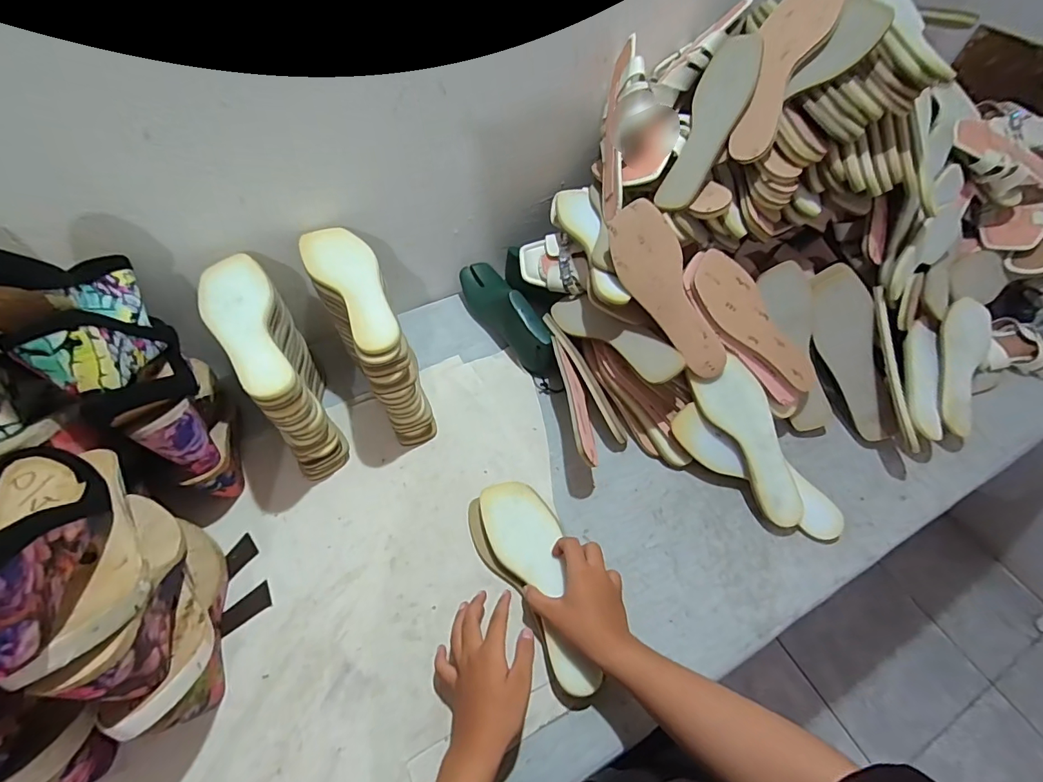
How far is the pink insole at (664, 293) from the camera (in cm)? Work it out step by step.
Edges: (630, 202), (705, 379)
Real size ≈ 25.4 cm
Size in the image = sqrt((705 - 630)^2 + (379 - 202)^2) = 192 px
Focal length ≈ 470 px
Distance from the camera = focal length * real size / size in the image = 470 * 25.4 / 192 = 62.2 cm
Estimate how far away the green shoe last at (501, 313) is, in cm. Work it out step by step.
Edges: (459, 272), (555, 369)
Real size ≈ 22.6 cm
Size in the image = sqrt((555 - 459)^2 + (369 - 272)^2) = 136 px
Distance from the camera = focal length * real size / size in the image = 470 * 22.6 / 136 = 78.1 cm
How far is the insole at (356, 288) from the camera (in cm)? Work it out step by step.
Edges: (317, 229), (395, 345)
Real size ≈ 17.5 cm
Size in the image = sqrt((395 - 317)^2 + (345 - 229)^2) = 140 px
Distance from the camera = focal length * real size / size in the image = 470 * 17.5 / 140 = 58.8 cm
